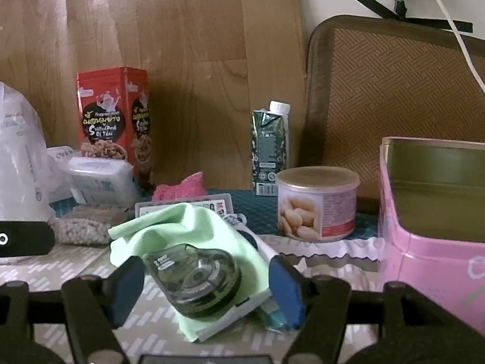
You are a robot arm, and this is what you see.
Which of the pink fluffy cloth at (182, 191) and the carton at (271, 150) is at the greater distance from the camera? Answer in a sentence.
Between the pink fluffy cloth at (182, 191) and the carton at (271, 150), the one lying at greater depth is the carton.
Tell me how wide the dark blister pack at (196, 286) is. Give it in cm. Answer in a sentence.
The span of the dark blister pack at (196, 286) from edge to edge is 4.8 centimeters.
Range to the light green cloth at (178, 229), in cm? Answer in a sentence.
The light green cloth at (178, 229) appears at a camera distance of 25.4 centimeters.
